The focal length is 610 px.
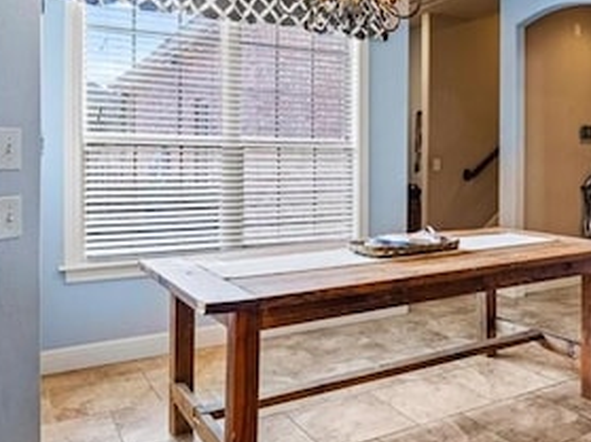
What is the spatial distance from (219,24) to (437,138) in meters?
3.63

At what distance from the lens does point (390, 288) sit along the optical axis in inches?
86.3

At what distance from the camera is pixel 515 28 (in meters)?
4.88

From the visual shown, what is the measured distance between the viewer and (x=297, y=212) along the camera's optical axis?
14.4ft

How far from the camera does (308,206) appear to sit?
14.5 ft

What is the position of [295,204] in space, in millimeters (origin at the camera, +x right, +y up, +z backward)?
(31, 125, -4369)

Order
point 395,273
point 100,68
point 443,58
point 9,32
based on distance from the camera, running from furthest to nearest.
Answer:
point 443,58, point 100,68, point 395,273, point 9,32

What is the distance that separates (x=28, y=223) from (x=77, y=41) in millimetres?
1986

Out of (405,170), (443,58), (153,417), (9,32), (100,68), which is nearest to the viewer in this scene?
(9,32)

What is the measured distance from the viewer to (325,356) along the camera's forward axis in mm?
3794

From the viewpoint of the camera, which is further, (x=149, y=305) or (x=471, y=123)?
(x=471, y=123)

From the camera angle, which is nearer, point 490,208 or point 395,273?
point 395,273

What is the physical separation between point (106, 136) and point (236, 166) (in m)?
0.81

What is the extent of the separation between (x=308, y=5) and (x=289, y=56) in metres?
0.39

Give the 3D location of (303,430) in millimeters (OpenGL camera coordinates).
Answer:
(61, -955, -2833)

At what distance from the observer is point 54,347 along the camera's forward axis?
3781 mm

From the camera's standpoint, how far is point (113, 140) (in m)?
3.80

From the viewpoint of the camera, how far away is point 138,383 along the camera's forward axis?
139 inches

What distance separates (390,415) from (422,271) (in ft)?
3.19

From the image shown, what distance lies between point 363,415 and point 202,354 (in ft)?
4.58

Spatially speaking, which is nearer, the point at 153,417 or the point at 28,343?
the point at 28,343

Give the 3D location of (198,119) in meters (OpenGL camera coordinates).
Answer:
(-0.59, 0.66, -4.01)

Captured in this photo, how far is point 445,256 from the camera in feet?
8.52
